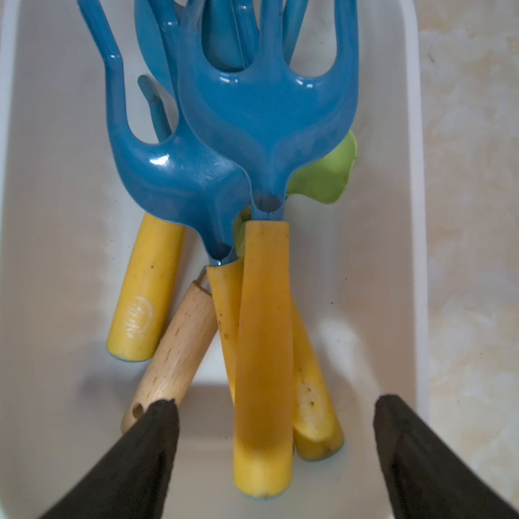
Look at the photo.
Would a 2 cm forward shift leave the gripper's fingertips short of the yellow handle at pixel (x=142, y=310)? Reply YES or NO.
YES
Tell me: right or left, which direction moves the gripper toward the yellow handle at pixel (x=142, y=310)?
left
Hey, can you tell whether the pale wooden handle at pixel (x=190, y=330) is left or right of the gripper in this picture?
left
